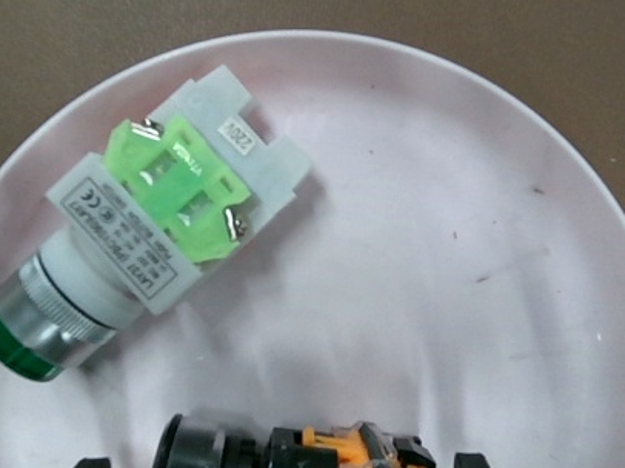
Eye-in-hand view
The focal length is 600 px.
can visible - No
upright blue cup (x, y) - Upright blue cup not found
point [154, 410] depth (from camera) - 16 cm
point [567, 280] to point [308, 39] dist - 9 cm
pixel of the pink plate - [487, 256]
